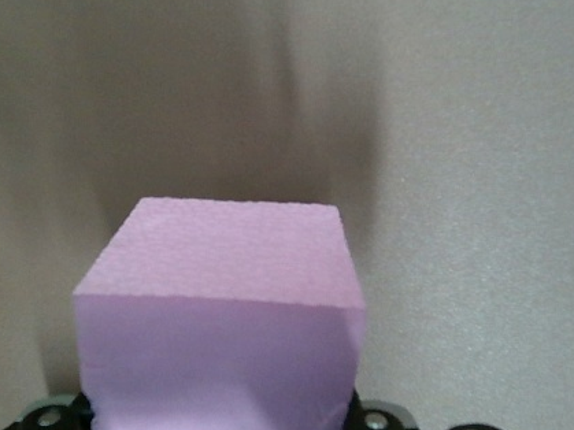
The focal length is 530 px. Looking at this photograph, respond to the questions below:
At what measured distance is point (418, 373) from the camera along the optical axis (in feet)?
0.63

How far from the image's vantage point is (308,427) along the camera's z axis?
114 millimetres

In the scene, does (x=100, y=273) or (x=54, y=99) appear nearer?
(x=100, y=273)

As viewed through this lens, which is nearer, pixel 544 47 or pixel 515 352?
pixel 544 47

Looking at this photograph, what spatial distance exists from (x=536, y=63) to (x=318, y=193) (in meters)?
0.07

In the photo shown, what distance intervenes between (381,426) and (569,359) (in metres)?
0.10

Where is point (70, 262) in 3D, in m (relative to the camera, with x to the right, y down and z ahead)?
(-0.079, 0.017, 0.190)

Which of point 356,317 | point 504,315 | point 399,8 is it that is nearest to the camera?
point 356,317

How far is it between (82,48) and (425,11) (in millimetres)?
107

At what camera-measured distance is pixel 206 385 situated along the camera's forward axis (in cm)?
11.0

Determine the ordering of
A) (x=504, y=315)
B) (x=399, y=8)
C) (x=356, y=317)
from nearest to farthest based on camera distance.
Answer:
(x=356, y=317) → (x=399, y=8) → (x=504, y=315)

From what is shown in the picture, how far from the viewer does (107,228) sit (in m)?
0.18

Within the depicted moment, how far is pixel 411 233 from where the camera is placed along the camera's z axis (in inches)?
6.94

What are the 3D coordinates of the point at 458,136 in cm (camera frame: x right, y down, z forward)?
(5.3, -2.4, 16.5)

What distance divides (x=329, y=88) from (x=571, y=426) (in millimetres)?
145

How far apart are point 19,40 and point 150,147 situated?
0.06 metres

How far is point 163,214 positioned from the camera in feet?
0.47

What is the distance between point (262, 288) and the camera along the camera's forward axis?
0.11m

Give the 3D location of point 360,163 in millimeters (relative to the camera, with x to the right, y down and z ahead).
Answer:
(23, -17, 170)

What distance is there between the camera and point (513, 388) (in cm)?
19.1

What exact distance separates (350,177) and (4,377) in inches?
6.20

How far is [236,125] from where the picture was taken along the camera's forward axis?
0.17 meters

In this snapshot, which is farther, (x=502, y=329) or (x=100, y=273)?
(x=502, y=329)
